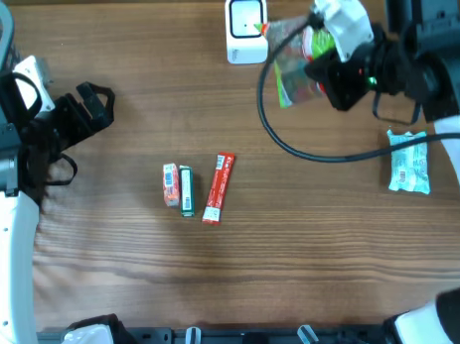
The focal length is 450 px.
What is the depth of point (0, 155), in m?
0.492
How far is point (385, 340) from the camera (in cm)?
69.9
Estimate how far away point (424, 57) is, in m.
0.406
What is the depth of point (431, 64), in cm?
39.9
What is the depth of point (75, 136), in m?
0.646
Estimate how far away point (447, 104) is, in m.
0.393
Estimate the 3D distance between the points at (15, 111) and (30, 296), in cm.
22.1
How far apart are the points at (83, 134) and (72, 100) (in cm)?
4.9
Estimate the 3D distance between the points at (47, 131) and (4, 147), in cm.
7.2
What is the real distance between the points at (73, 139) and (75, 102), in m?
0.055
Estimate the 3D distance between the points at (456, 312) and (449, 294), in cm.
1.8
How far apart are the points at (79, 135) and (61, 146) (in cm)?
3.5
